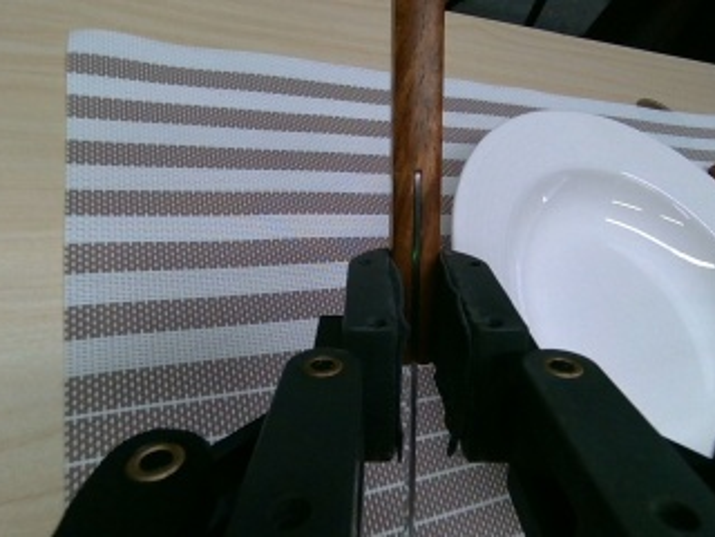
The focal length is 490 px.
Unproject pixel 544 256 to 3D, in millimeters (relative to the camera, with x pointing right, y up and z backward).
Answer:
(86, 6, -221)

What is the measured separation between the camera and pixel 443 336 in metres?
0.095

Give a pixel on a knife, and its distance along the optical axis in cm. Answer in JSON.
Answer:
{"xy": [416, 110], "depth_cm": 10.1}

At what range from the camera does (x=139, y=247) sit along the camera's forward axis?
17.1 cm

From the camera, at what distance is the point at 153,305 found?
16.3 centimetres

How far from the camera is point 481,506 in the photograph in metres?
0.164

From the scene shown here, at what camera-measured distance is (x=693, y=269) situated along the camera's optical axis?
0.795 feet

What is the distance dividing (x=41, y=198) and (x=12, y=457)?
0.085m

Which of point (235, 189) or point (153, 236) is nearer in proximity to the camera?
point (153, 236)

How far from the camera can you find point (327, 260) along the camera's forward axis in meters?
0.192

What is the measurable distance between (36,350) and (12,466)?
0.032 m

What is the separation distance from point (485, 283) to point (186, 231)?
12.4 cm

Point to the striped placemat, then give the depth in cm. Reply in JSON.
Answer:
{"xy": [204, 211], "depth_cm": 18.6}

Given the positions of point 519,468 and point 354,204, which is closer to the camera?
point 519,468

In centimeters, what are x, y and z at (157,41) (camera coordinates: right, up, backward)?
(-9.0, 10.2, -22.1)

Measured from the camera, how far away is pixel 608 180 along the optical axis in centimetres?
23.7

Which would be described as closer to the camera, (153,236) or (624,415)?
(624,415)

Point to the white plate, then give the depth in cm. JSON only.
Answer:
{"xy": [626, 258], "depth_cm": 24.0}

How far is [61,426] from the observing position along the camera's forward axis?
13.8cm

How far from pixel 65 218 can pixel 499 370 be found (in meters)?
0.155
